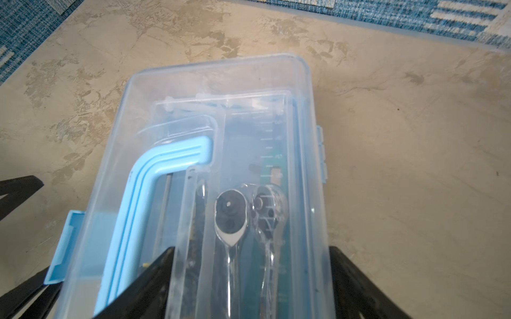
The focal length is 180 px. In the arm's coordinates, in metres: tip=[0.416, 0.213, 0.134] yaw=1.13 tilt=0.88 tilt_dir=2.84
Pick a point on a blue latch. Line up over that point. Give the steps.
Blue latch: pixel (56, 275)
Going straight down, the gripper lands at: (268, 249)
Error right in the picture: about -0.146 m
Error up in the picture: about -0.011 m
Picture right, in the arm's axes = (cos(yaw), sin(yaw)) = (cos(1.13), sin(1.13)) = (0.427, 0.904)
Picture up, in the arm's axes = (-sin(yaw), cos(yaw)) = (-0.904, 0.427)
Move = error right * picture right + error up * picture up = -0.146 * (0.427, 0.904) + (-0.011) * (-0.904, 0.427) = (-0.052, -0.137) m
Target = tip + move = (0.416, 0.213) + (-0.052, -0.137) = (0.364, 0.076) m
Distance to move = sqrt((-0.052)^2 + (-0.137)^2) = 0.147 m
Lined up already (within 0.02 m)? 0.147 >= 0.02, so no
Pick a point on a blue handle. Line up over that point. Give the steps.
Blue handle: pixel (171, 157)
Going straight down, the gripper lands at: (268, 249)
Error right in the picture: about -0.049 m
Error up in the picture: about 0.054 m
Picture right, in the arm's axes = (cos(yaw), sin(yaw)) = (cos(1.13), sin(1.13)) = (0.427, 0.904)
Picture up, in the arm's axes = (-sin(yaw), cos(yaw)) = (-0.904, 0.427)
Move = error right * picture right + error up * picture up = -0.049 * (0.427, 0.904) + 0.054 * (-0.904, 0.427) = (-0.070, -0.021) m
Target = tip + move = (0.416, 0.213) + (-0.070, -0.021) = (0.346, 0.192) m
Distance to move = sqrt((-0.070)^2 + (-0.021)^2) = 0.073 m
Lined up already (within 0.02 m)? 0.073 >= 0.02, so no
